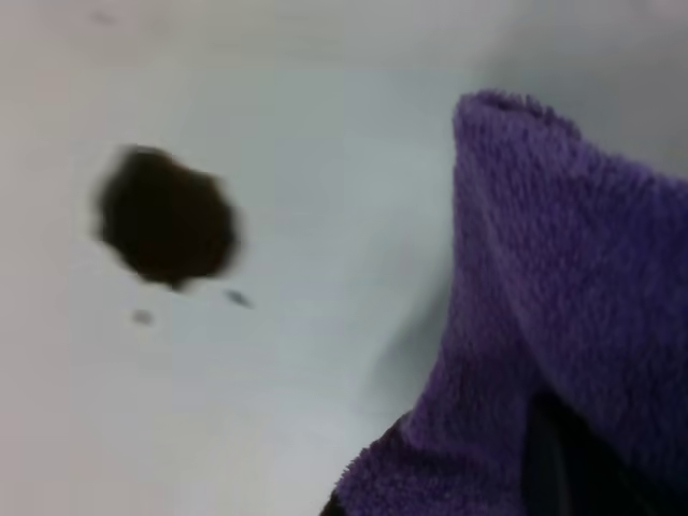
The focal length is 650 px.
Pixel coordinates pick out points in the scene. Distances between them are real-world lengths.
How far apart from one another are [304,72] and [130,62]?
2.04 inches

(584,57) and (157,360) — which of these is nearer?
(584,57)

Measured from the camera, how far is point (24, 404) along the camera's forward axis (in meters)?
0.221

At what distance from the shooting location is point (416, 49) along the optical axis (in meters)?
0.178

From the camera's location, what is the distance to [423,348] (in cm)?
19.4

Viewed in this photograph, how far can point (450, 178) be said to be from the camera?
0.183 metres

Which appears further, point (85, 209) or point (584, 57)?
point (85, 209)

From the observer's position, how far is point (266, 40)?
0.602 ft

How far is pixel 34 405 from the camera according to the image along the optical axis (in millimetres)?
221

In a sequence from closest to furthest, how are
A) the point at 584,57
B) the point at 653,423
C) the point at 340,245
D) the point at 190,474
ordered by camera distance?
the point at 653,423
the point at 584,57
the point at 340,245
the point at 190,474

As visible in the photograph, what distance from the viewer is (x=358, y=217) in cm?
18.9

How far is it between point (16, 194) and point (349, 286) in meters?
0.109

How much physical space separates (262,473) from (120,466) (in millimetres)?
49

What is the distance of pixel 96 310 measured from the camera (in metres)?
0.210

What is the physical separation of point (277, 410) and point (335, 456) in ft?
0.076

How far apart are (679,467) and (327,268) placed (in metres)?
0.110

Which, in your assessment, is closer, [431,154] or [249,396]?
[431,154]

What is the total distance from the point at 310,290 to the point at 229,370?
0.123 feet

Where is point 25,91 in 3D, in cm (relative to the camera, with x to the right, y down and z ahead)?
(-9.5, -5.2, 20.0)

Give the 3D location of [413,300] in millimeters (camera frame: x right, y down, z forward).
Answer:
(22, 11, 192)

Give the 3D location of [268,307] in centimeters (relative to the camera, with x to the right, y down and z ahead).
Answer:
(-2.1, 1.4, 20.0)

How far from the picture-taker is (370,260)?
0.191 meters

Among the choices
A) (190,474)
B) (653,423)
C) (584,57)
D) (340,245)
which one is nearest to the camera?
(653,423)
